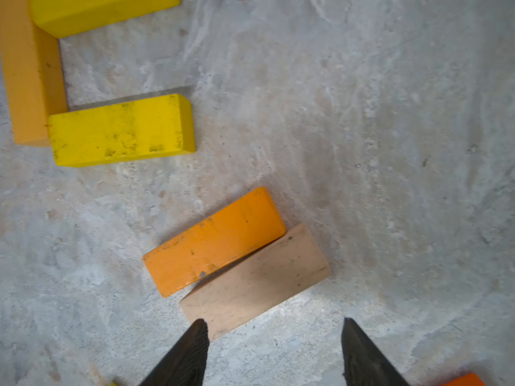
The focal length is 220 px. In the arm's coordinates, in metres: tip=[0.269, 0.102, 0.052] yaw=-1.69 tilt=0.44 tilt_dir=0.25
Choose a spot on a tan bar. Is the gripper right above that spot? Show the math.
Tan bar: at (255, 280)
Spot straight below the gripper: (281, 297)
Gap right in the image ≈ -0.015 m
Gap up in the image ≈ 0.008 m
Image right, in the arm's axes = (cos(yaw), sin(yaw)) = (cos(-1.69), sin(-1.69)) = (-0.119, -0.993)
Image up, in the arm's axes = (-sin(yaw), cos(yaw)) = (0.993, -0.119)
Move = gap right × image right + gap up × image up = -0.015 × (-0.119, -0.993) + 0.008 × (0.993, -0.119) = (0.010, 0.014) m
Target = tip + move = (0.269, 0.102) + (0.010, 0.014) = (0.279, 0.116) m
Length of the move = √(0.010² + 0.014²) = 0.017 m
Lined up (within 0.02 m)? 0.017 < 0.02, so yes
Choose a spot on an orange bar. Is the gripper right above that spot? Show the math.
Orange bar: at (214, 240)
Spot straight below the gripper: (281, 297)
Gap right in the image ≈ -0.040 m
Gap up in the image ≈ 0.029 m
Image right, in the arm's axes = (cos(yaw), sin(yaw)) = (cos(-1.69), sin(-1.69)) = (-0.119, -0.993)
Image up, in the arm's axes = (-sin(yaw), cos(yaw)) = (0.993, -0.119)
Move = gap right × image right + gap up × image up = -0.040 × (-0.119, -0.993) + 0.029 × (0.993, -0.119) = (0.034, 0.036) m
Target = tip + move = (0.269, 0.102) + (0.034, 0.036) = (0.303, 0.138) m
Length of the move = √(0.034² + 0.036²) = 0.050 m
Lined up (within 0.02 m)? 0.050 ≥ 0.02, so no
